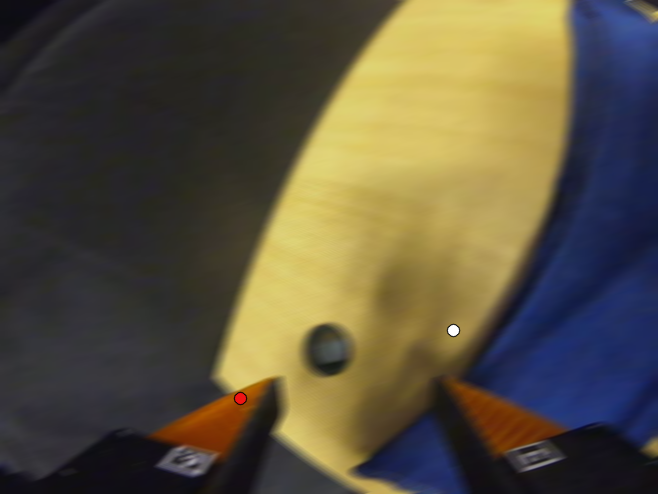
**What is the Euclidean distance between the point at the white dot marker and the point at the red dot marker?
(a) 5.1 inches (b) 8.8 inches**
a

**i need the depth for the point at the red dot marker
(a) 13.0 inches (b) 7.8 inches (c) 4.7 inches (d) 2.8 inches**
c

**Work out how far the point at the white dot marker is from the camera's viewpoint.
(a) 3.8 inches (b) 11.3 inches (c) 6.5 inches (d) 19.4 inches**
c

